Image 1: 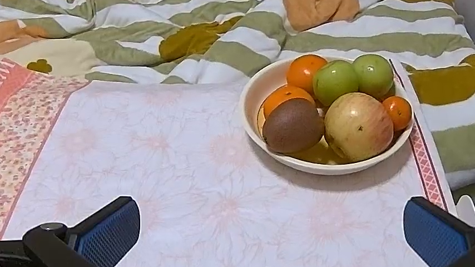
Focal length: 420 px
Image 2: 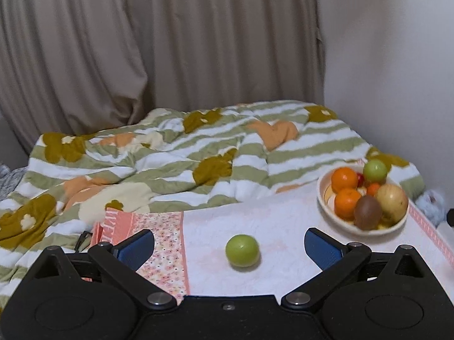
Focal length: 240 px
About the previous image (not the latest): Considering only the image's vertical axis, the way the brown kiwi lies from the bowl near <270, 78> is down.
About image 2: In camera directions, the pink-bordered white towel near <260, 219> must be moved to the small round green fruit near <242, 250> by 2 inches left, 1 inch down and 4 inches back.
